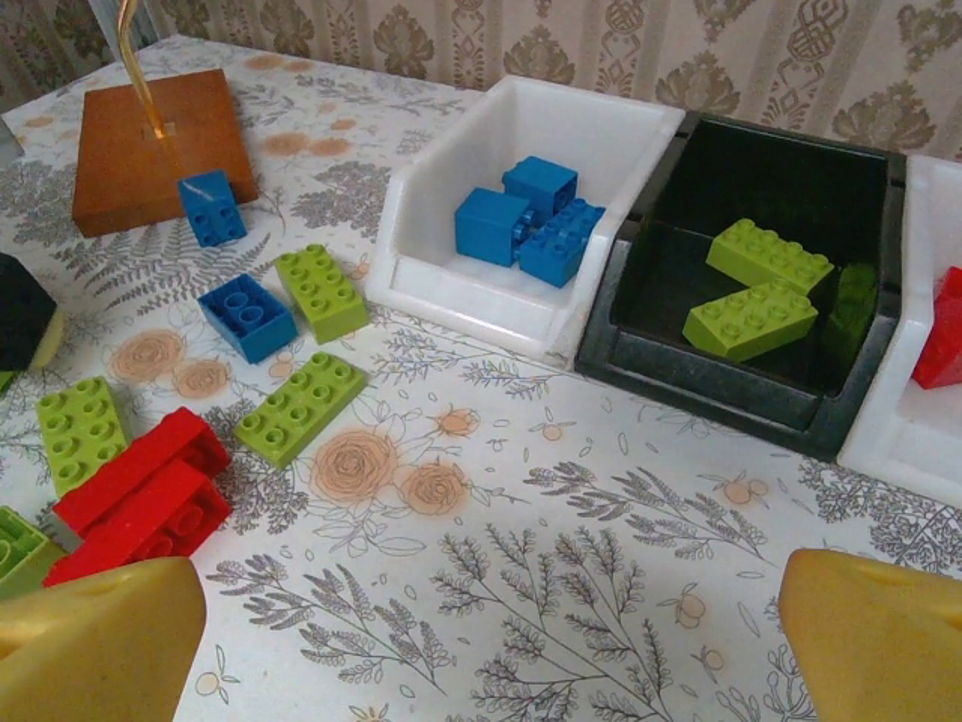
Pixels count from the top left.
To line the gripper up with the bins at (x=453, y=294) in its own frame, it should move 16 mm left and 26 mm down.
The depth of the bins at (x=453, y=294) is 304 mm.
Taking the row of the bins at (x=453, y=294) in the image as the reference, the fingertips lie below it.
